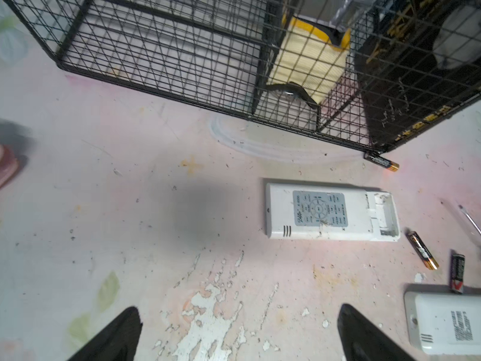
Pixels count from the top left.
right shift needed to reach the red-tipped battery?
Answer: yes
